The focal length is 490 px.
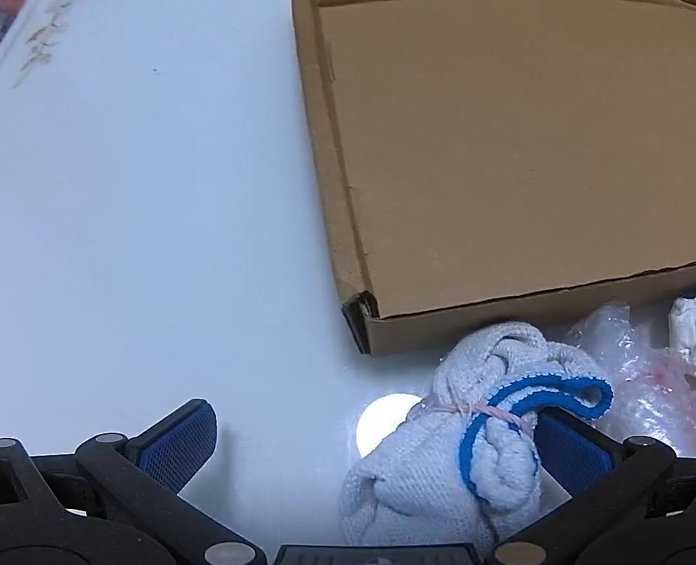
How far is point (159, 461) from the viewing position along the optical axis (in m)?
0.102

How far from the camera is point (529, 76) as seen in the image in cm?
23.5

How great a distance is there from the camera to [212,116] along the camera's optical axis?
24.4 cm

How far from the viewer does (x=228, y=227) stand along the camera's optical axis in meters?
0.214

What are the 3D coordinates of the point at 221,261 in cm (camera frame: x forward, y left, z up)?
(20.7, 5.5, 0.9)

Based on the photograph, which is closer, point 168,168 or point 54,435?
point 54,435

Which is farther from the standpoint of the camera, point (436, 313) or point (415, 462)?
point (436, 313)

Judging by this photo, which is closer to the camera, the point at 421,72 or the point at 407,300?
the point at 407,300

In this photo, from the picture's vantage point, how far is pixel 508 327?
0.145 meters

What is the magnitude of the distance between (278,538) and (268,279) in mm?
103

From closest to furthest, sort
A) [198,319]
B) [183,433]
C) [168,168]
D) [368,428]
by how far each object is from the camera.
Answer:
[183,433]
[368,428]
[198,319]
[168,168]

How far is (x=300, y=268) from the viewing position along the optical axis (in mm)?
203

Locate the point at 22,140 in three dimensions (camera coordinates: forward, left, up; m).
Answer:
(0.257, 0.212, 0.093)

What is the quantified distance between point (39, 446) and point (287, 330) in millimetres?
127

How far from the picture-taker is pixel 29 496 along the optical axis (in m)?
0.065

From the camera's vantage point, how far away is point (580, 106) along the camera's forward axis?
0.738 feet

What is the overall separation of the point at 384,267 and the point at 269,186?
0.225 ft

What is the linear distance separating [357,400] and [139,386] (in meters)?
0.090

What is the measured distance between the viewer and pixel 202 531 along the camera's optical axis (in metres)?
0.066

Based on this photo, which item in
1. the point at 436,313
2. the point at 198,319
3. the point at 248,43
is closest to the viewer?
the point at 436,313

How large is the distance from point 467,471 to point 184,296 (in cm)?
13.8

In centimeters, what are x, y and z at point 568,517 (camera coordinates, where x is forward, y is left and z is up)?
(6.5, -3.4, -3.7)

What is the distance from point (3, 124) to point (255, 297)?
0.806 feet
